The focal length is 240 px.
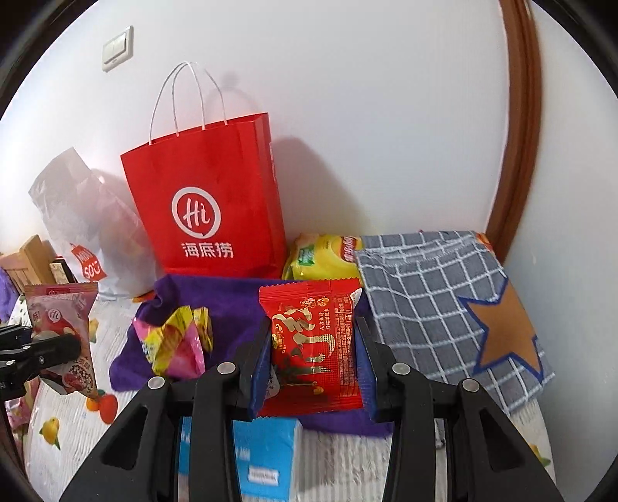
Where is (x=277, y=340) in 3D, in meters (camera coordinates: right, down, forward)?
(-0.016, 0.035, 0.103)

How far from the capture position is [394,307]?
291 mm

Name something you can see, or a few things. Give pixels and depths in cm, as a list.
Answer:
- purple cloth (232, 297): 37.4 cm
- red snack packet (313, 344): 10.1 cm
- blue box (267, 456): 15.3 cm
- yellow-pink wrapper (178, 340): 25.9 cm

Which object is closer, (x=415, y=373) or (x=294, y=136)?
(x=415, y=373)

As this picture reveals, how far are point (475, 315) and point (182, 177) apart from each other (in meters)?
0.47

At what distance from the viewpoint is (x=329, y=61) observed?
0.27m

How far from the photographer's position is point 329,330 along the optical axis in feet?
0.34

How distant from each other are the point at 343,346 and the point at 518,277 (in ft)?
1.70

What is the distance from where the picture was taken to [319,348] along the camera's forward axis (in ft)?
0.33

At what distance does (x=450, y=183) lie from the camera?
0.40 metres

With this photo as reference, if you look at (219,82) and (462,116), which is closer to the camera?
(219,82)

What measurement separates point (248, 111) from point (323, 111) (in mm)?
124

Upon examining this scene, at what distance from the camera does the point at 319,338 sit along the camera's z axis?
102mm

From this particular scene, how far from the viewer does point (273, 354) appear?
0.332 feet

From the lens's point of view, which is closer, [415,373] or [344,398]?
[415,373]

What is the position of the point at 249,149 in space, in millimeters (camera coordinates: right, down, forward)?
(-74, -131, 246)

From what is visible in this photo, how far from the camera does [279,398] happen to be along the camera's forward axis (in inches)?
3.75

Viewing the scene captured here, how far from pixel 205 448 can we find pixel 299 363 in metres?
0.06
